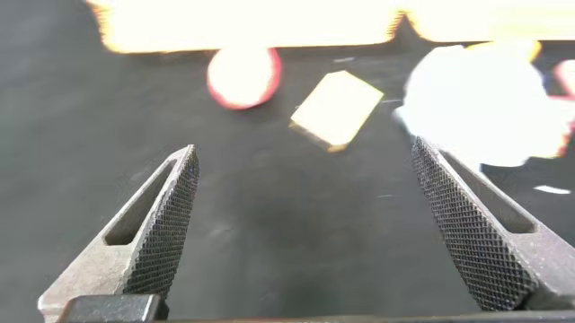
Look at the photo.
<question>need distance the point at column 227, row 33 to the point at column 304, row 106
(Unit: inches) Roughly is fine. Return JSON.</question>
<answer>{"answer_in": 5}</answer>
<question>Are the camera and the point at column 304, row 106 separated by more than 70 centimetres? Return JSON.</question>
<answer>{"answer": false}</answer>
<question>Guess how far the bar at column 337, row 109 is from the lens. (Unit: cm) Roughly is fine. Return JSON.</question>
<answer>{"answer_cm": 38}</answer>
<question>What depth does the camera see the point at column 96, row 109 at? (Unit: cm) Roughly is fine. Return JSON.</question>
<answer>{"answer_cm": 32}</answer>
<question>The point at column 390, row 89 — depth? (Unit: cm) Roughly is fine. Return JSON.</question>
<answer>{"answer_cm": 41}</answer>
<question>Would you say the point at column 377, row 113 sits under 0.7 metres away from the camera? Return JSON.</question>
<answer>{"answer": true}</answer>
